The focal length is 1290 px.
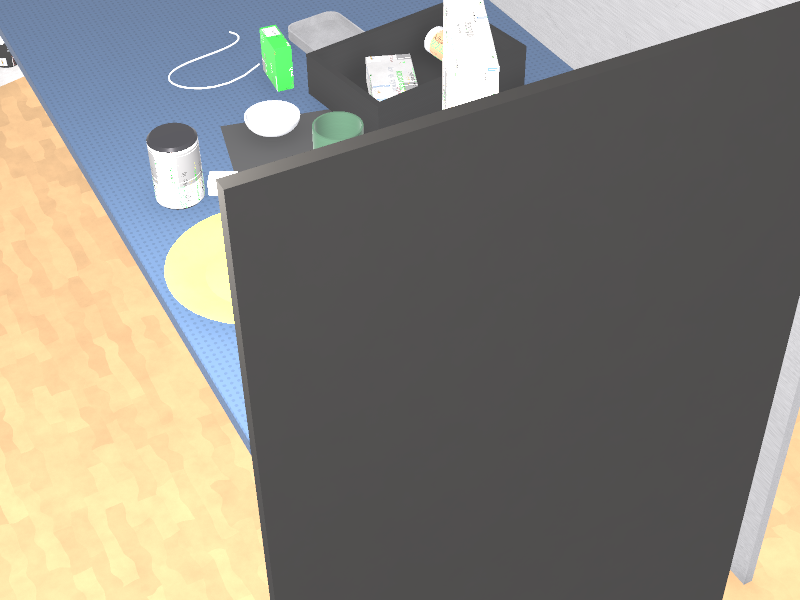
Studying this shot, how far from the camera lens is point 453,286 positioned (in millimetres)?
1503

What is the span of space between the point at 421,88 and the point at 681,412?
2.089 ft

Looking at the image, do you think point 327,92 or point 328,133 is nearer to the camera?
point 328,133

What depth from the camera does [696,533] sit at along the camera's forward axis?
215.7cm

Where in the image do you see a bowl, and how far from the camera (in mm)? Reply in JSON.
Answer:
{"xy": [272, 118], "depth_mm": 2093}

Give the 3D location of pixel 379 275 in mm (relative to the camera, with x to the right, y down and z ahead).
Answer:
(-23, -27, 1433)

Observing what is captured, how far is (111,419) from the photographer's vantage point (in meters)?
2.813

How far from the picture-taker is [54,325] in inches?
119.87

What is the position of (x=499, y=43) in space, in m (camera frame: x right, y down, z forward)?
(0.166, -0.427, 2.158)

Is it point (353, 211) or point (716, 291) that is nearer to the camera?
point (353, 211)

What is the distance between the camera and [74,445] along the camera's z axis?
2.757 m

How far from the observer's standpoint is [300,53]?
2.256m

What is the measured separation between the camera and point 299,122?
2.091 meters

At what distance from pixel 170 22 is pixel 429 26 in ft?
1.579

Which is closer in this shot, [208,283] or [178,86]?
[208,283]

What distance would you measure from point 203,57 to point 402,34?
35.0cm

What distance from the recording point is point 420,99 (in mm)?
2033

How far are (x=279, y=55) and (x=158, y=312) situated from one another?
1.113 metres
